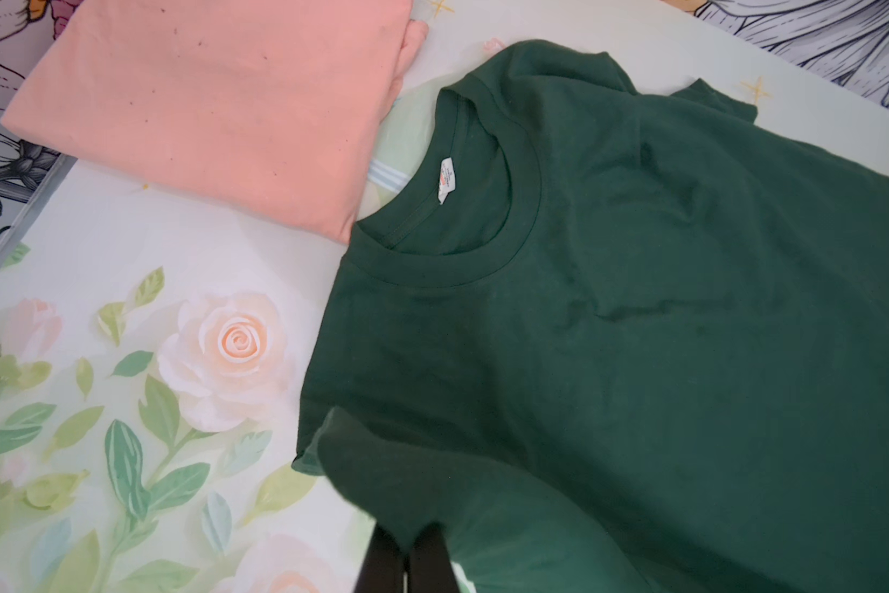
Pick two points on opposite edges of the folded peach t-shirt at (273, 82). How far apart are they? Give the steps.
Physical span ≈ 25.4 cm
Endpoints: (71, 18), (384, 118)
Apparent span = √((384 - 71)² + (118 - 18)²) = 329 px
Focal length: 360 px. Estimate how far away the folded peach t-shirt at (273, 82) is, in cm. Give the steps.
Depth = focal length × physical span / apparent span = 360 × 25.4 / 329 = 27.8 cm
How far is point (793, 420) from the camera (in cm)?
29.1
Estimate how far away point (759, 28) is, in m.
0.368
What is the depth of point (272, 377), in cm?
26.7
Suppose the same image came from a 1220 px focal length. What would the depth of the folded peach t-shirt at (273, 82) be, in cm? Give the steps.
Depth = focal length × physical span / apparent span = 1220 × 25.4 / 329 = 94.2 cm
